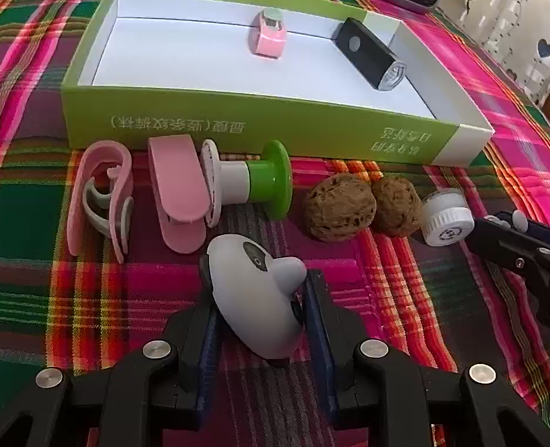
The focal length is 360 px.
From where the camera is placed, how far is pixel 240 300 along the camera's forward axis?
0.324ft

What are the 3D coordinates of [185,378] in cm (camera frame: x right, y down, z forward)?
(-2.0, 3.5, 7.4)

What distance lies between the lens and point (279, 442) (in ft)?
0.344

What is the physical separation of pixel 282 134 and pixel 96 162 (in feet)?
0.275

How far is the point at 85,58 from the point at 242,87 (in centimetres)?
9.3

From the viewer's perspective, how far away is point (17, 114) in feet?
0.484

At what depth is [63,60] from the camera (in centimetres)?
18.0

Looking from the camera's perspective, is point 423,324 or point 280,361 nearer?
point 280,361

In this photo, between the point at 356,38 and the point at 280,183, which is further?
the point at 356,38

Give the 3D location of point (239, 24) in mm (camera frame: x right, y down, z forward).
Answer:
(-26, -151, 245)

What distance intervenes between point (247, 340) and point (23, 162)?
128 mm

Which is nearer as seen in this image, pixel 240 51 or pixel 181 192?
pixel 181 192

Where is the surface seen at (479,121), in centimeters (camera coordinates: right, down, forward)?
(13.4, -6.3, 20.1)

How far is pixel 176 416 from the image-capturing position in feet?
0.221

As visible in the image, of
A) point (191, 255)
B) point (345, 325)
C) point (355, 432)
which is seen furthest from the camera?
point (191, 255)

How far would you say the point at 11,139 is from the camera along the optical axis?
0.139 meters

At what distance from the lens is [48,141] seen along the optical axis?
5.69 inches

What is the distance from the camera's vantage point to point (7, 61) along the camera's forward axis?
0.168m

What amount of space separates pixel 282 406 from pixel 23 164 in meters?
0.148

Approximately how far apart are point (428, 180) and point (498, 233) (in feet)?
0.194

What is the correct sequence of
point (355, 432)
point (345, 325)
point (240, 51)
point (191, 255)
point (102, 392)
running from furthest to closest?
point (240, 51) > point (191, 255) > point (355, 432) > point (345, 325) > point (102, 392)

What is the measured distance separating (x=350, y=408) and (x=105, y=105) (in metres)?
0.135

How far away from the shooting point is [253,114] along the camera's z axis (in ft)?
0.487
